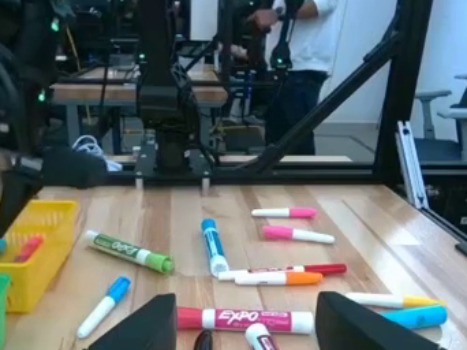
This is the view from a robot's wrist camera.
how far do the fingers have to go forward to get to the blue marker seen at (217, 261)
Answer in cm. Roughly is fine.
Approx. 33 cm.
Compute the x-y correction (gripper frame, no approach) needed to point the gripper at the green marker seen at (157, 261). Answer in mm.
Go 67 mm to the left and 126 mm down.
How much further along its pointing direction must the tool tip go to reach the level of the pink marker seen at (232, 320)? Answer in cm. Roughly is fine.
Around 23 cm forward.
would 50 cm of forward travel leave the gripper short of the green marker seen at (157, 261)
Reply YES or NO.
NO
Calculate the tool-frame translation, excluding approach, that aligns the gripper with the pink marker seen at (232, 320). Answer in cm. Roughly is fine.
In gripper coordinates, pointing the fingers straight at the pink marker seen at (232, 320) calls for a shift of 1 cm to the right and 14 cm down.
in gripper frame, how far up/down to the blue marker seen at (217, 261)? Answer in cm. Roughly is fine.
The up/down move of the end effector in its own frame that lines it up with the blue marker seen at (217, 261) is 13 cm down.
